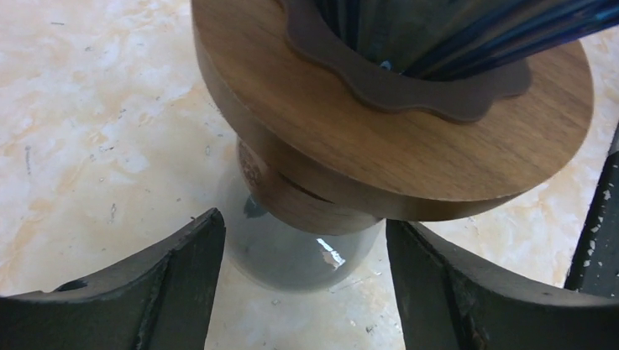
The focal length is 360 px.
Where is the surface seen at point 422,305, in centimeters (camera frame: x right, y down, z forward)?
(3.2, 3.6, 10.2)

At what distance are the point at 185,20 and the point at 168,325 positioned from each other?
0.774 feet

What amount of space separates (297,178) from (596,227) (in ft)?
0.882

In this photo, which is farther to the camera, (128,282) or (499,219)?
(499,219)

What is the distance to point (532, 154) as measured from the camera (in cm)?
7.5

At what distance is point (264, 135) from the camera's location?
68mm

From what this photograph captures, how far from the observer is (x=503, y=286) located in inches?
2.86

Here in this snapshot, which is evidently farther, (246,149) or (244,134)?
(246,149)

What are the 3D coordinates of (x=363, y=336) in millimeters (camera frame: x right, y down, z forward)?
(28, 84, 189)

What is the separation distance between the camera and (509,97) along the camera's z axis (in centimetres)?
7.9

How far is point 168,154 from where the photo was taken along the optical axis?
211 mm

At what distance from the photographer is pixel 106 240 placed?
18.4cm

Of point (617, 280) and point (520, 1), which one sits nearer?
point (520, 1)

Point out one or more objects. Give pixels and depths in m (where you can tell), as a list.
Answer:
- wooden collar (396, 138): 0.069 m
- dark ribbed cone (446, 20)

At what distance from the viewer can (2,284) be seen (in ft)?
0.543

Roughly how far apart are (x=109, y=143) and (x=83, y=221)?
0.157 ft

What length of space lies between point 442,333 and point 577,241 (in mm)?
213

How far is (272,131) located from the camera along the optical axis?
6.6cm
